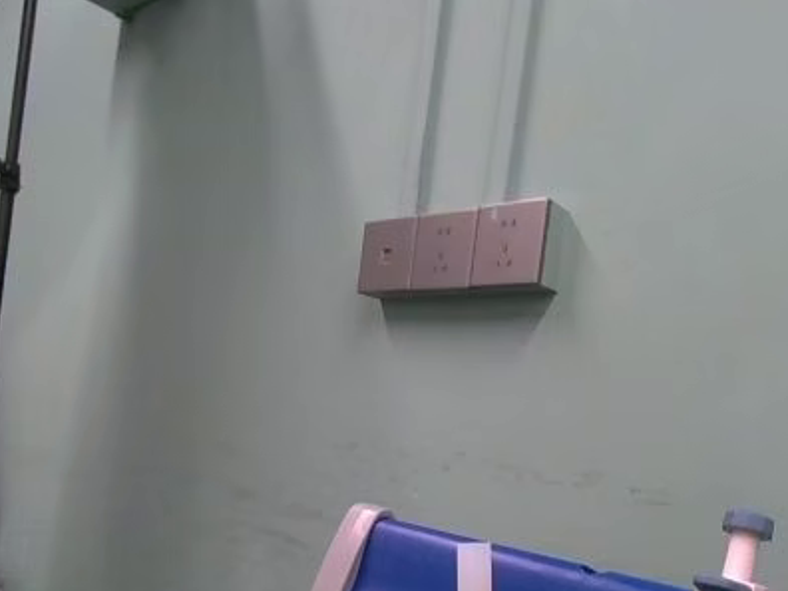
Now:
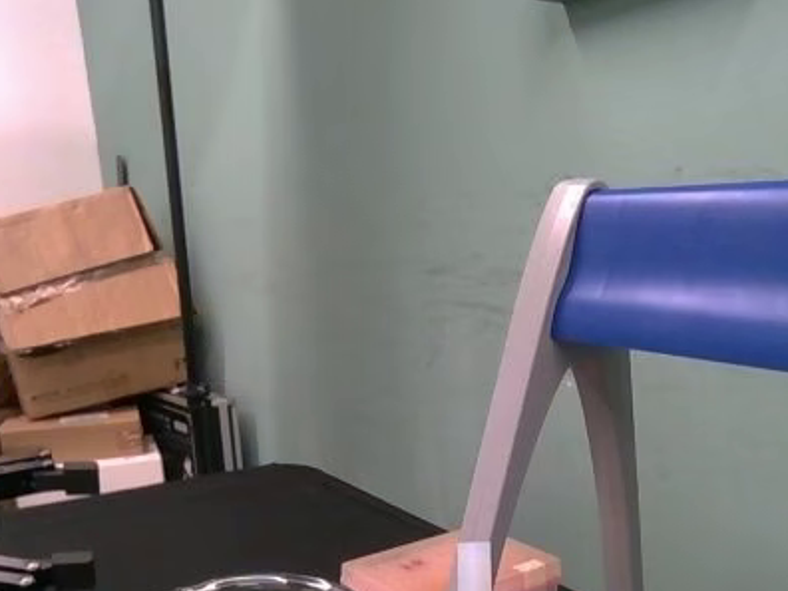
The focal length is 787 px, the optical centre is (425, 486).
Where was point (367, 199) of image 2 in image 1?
[181, 414]
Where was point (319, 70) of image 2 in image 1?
[154, 291]
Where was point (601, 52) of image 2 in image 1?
[408, 345]
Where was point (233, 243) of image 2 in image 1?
[34, 423]
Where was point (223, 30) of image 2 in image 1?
[65, 231]
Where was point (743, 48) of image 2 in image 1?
[517, 373]
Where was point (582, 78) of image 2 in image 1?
[389, 361]
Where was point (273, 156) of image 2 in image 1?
[94, 353]
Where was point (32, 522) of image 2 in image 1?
out of view
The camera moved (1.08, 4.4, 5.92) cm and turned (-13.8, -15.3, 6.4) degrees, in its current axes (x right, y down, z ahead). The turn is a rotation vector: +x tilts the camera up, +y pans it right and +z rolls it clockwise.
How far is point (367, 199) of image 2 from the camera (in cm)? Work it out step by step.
Match in image 1: (181, 414)
Lens distortion: small
Without the rotation = (181, 414) rotated by (13.8, 15.3, -6.4) degrees = (376, 239)
Shift in y = 239 - 199 = 40 px
Pixels from centre = 239 - 486 = -247 px
Depth = (focal length × move down - pixels from centre × move ahead) / shift = (787 × 4.4 - (-247) × 5.92) / 40 = (3462.8 - (-1462.24)) / 40 = 4925.04 / 40 = 123.1 cm
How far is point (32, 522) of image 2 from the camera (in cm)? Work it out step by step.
Match in image 1: out of view, so can't triangulate
Depth by eye ≈ 73.1 cm
